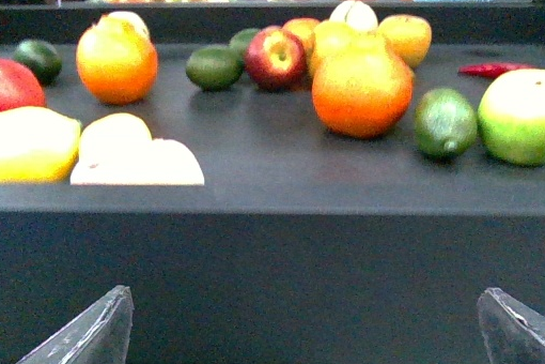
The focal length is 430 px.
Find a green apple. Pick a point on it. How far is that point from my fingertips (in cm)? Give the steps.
Where the fingertips would meet: at (300, 303), depth ≈ 10.0 cm
Green apple: at (533, 116), depth ≈ 33.1 cm
Forward = object depth - fingertip depth = 33.1 - 10.0 = 23.1 cm
Right of the fingertips ≈ 20.1 cm
Down from the fingertips ≈ -9.4 cm
Distance = √(forward² + right² + down²) = √(23.1² + 20.1² + (-9.4)²) = 32.0 cm
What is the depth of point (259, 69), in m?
0.536
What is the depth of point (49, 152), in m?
0.302
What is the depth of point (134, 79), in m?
0.507
